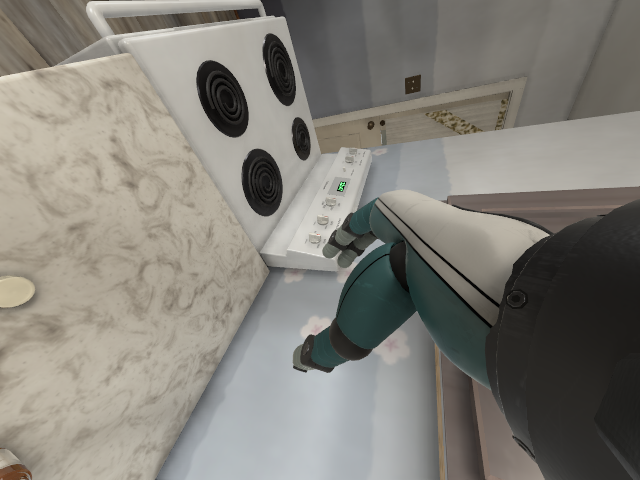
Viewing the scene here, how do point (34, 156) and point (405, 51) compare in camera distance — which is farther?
point (405, 51)

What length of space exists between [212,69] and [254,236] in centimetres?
46.5

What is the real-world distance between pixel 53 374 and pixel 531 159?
145.0cm

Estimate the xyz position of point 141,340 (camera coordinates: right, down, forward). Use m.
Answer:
(-0.343, 0.193, 0.438)

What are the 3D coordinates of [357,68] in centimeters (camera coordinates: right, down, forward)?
(30.5, -139.7, 185.7)

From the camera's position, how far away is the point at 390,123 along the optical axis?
206.6 cm

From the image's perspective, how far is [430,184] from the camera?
37.73 inches

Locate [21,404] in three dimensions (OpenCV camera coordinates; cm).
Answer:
(-39.9, 22.0, 30.5)

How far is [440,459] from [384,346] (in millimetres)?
206

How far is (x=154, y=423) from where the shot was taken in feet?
1.520

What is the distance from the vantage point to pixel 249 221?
73.4 centimetres

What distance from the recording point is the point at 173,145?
19.18 inches

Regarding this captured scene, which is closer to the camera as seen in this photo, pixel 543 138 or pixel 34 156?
pixel 34 156

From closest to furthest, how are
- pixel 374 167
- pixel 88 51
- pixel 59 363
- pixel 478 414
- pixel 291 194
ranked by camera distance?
1. pixel 478 414
2. pixel 59 363
3. pixel 88 51
4. pixel 291 194
5. pixel 374 167

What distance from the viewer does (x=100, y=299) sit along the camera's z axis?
0.379 meters

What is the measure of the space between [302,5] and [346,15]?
340 mm

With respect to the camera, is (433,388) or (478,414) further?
(433,388)

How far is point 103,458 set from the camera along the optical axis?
387 millimetres

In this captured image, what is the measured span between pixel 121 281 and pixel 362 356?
1.576 ft

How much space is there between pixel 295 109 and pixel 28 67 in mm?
1018

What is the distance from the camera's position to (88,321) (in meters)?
0.366

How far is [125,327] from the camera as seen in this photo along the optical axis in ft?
1.355

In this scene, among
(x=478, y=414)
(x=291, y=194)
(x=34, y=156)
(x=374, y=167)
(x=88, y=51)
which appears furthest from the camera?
(x=374, y=167)
